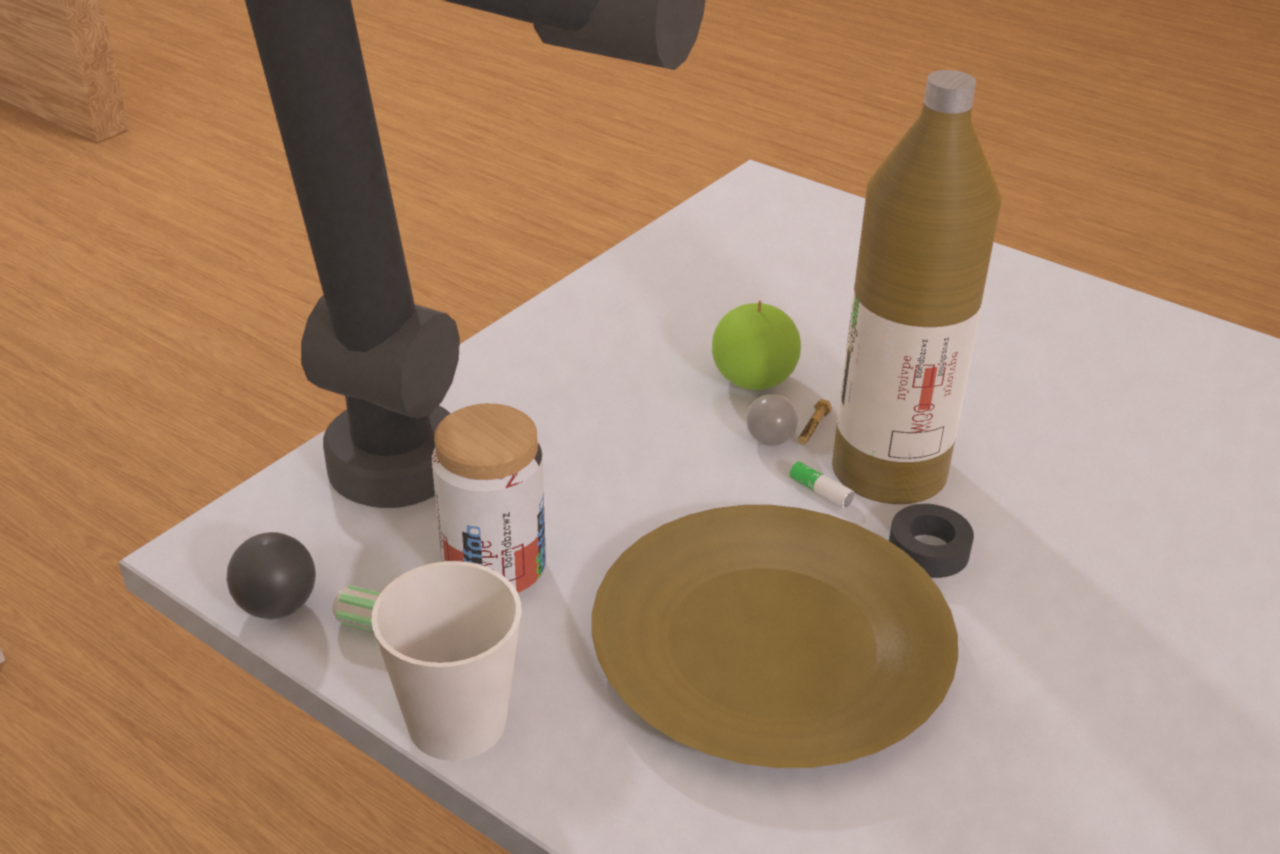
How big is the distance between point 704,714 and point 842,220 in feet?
2.171

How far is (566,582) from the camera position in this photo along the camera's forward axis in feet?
3.124

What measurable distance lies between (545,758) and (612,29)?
0.433 meters

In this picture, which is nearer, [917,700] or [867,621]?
[917,700]

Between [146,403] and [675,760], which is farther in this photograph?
[146,403]

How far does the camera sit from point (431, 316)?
0.951m

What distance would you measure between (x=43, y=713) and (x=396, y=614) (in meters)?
1.121

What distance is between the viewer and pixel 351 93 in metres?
0.818

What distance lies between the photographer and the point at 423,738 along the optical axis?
0.819 m

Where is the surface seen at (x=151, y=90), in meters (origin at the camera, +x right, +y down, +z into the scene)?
(-1.132, -0.780, 3.225)

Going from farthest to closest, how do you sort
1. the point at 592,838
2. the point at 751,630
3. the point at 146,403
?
the point at 146,403 > the point at 751,630 > the point at 592,838

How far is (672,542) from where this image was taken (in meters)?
0.963

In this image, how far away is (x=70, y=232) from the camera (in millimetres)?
2693

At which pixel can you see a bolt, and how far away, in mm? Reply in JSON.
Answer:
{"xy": [814, 420], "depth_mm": 1088}

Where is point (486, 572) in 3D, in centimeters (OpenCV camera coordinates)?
(-9.1, 8.6, 82.3)

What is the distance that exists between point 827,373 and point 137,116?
7.958 ft

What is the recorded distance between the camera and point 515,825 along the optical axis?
0.793 metres

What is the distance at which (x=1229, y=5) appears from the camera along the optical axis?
378.3 cm
